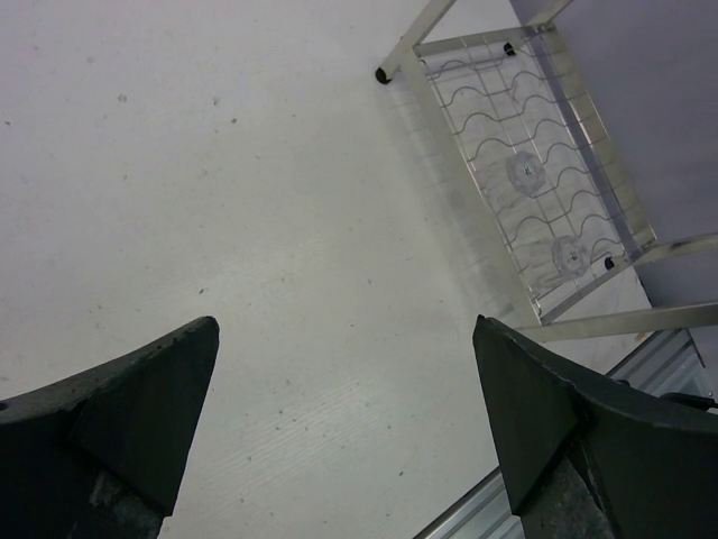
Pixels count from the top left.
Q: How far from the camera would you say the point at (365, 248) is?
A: about 511 mm
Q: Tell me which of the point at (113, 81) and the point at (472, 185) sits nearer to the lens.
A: the point at (113, 81)
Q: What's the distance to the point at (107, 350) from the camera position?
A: about 379 mm
